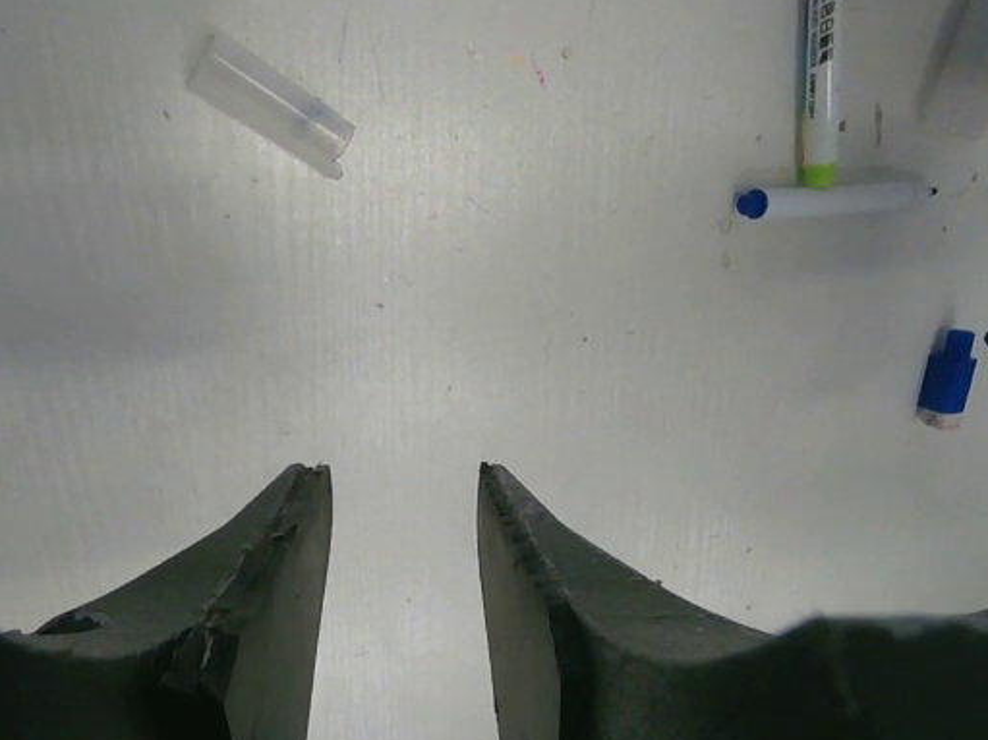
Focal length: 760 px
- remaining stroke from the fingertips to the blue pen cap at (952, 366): 11.8 cm
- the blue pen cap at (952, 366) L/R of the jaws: right
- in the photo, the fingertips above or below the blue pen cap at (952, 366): below
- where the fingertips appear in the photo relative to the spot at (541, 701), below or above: above
